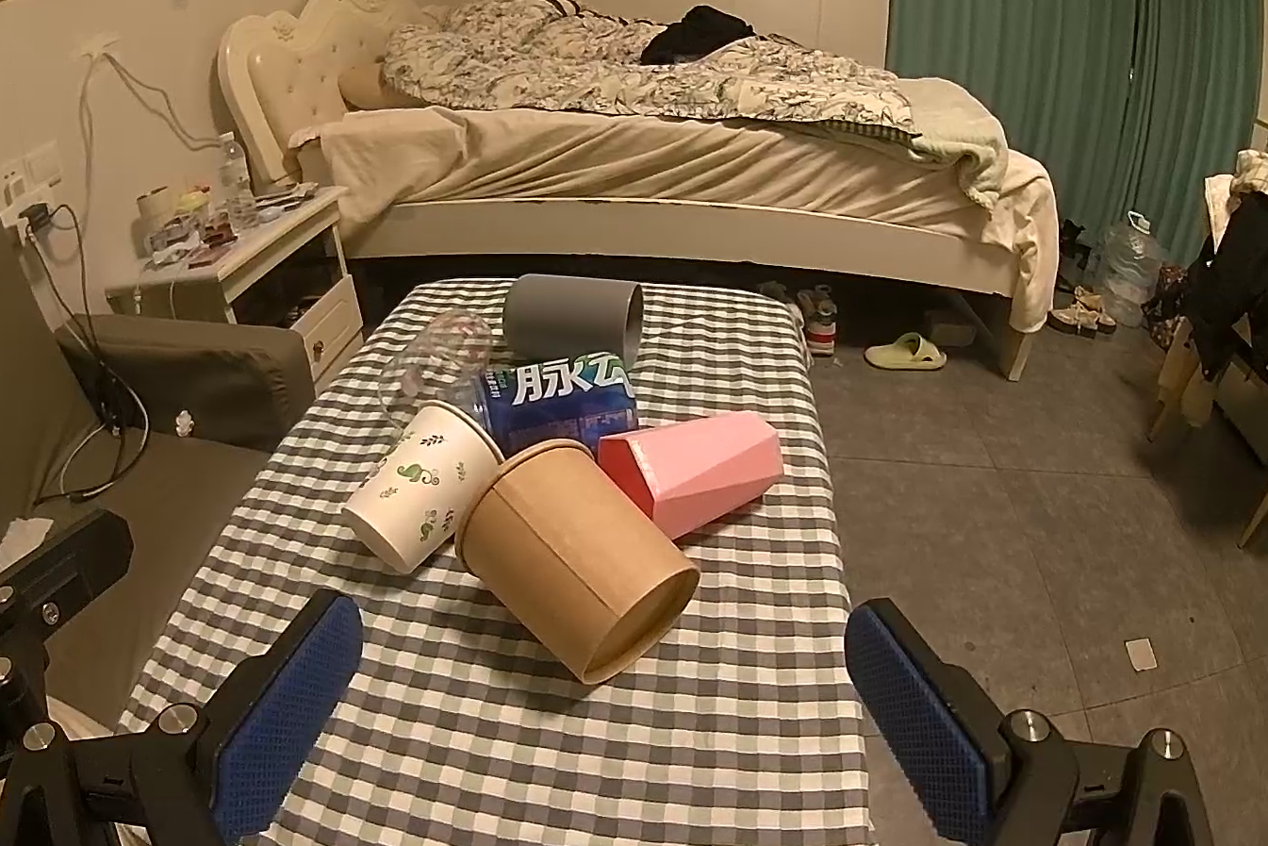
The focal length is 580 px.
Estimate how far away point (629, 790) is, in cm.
22.0
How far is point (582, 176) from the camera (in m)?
1.217
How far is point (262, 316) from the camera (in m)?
1.146
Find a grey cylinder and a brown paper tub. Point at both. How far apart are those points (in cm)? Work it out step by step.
Grey cylinder: pixel (551, 317), depth ≈ 43.4 cm
Brown paper tub: pixel (567, 552), depth ≈ 23.7 cm
Offset across the image ≈ 13.8 cm
Depth offset = 43.4 − 23.7 = 19.7 cm
Straight-line distance = √(offset across the image² + depth offset²) = √(13.8² + 19.7²) = 24.1 cm
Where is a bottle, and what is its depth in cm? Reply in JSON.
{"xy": [237, 198], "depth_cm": 92.2}
